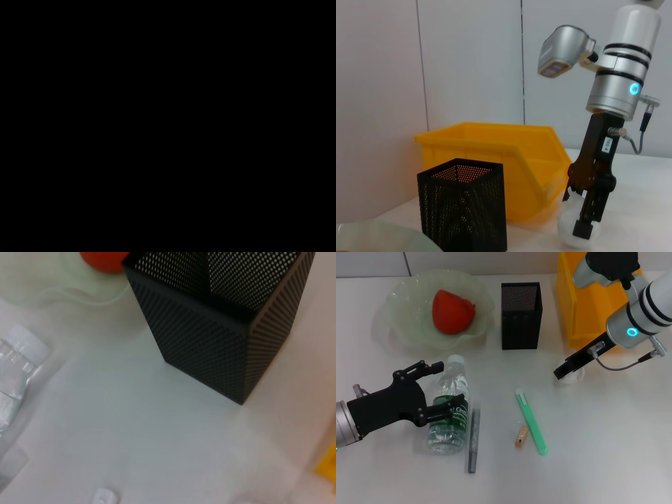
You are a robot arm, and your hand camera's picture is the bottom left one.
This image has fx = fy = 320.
> Which is closest to the camera between the bottle cap at pixel (26, 344) and the pen holder at pixel (210, 331)?
Looks like the pen holder.
> how far between the pen holder at pixel (210, 331) and the bottle cap at pixel (26, 344)
Measure in inches.
Close to 8 inches.
